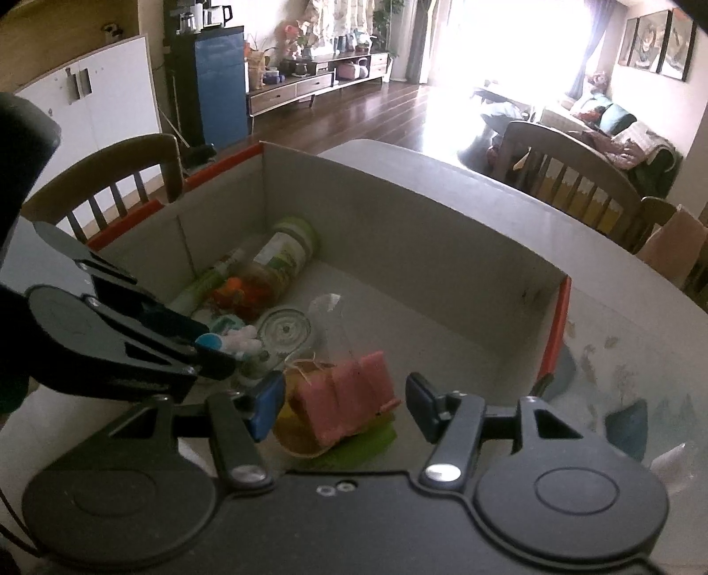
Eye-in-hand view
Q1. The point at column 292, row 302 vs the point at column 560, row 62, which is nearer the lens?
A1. I'd say the point at column 292, row 302.

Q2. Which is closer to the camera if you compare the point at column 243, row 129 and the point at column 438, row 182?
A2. the point at column 438, row 182

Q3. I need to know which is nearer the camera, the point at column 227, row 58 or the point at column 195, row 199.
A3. Pretty sure it's the point at column 195, row 199.

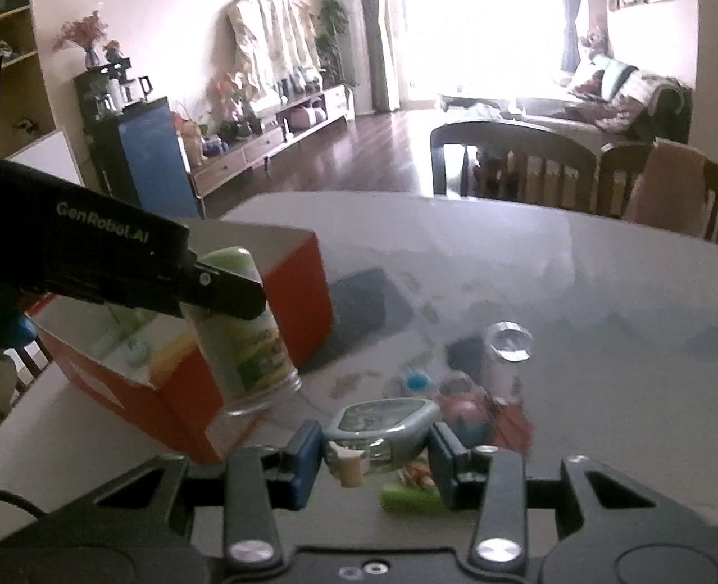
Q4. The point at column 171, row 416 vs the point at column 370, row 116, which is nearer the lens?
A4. I'd say the point at column 171, row 416.

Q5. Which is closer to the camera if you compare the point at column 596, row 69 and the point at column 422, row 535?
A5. the point at column 422, row 535

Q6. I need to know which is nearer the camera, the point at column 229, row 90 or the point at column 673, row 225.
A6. Pretty sure it's the point at column 673, row 225.

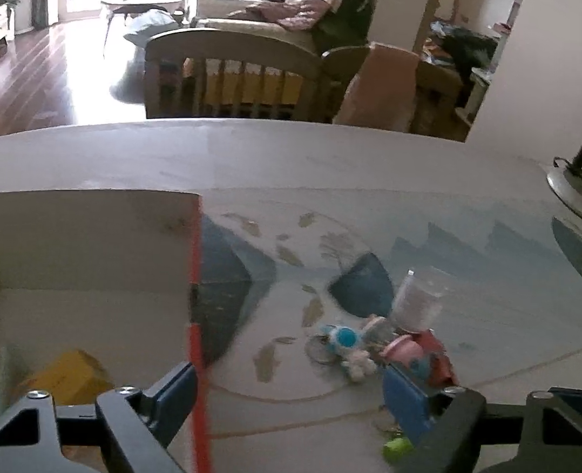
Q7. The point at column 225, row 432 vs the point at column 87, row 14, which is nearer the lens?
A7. I'd say the point at column 225, row 432.

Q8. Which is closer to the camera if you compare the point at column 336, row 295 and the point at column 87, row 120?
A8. the point at column 336, row 295

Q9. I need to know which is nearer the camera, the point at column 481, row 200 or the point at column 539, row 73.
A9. Pretty sure it's the point at column 481, row 200.

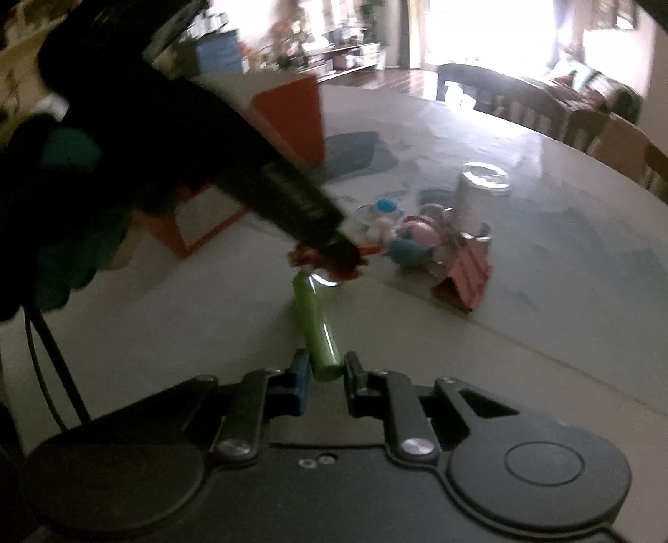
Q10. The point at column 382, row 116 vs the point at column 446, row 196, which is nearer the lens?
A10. I'd say the point at column 446, row 196.

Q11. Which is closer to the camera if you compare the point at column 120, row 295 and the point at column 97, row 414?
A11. the point at column 97, row 414

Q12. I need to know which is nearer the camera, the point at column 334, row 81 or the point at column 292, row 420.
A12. Pretty sure it's the point at column 292, row 420.

